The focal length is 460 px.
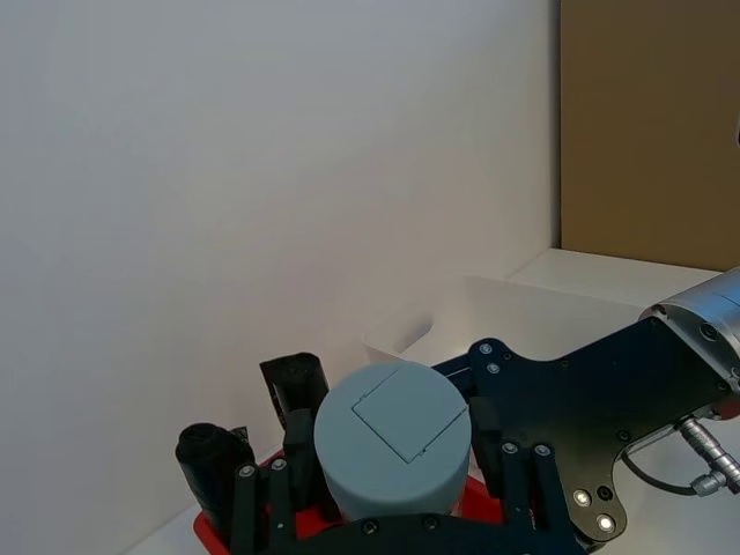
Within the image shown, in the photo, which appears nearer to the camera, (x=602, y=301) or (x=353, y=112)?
(x=602, y=301)

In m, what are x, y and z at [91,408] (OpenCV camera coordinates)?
(-0.246, 0.121, 0.396)

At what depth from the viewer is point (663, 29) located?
692mm

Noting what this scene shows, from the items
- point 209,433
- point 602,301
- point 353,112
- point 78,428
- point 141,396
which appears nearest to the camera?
point 209,433

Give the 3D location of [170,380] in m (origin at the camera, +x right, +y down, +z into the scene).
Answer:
(-0.196, 0.108, 0.442)

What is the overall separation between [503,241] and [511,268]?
0.07 meters

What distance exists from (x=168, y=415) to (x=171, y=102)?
0.973ft

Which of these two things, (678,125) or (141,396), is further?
(678,125)

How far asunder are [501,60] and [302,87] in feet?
1.31

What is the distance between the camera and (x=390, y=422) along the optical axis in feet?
0.50

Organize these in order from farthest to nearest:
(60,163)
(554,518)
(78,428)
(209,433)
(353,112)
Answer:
(353,112) → (78,428) → (60,163) → (209,433) → (554,518)

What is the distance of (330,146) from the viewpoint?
0.53 metres

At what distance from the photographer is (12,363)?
0.35 m

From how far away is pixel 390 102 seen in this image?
585 millimetres

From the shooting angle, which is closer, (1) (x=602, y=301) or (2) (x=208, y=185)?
(2) (x=208, y=185)

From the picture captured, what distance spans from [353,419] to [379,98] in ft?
1.62

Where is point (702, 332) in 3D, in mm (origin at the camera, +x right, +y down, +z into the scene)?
(142, 27, 193)

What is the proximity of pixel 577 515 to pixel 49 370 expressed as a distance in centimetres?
39.8

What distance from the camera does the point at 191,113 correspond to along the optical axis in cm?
41.8

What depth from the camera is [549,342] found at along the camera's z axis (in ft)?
1.84

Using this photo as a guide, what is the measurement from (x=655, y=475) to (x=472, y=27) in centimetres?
61.9

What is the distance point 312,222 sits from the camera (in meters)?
0.53

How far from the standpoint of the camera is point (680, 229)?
77.8cm
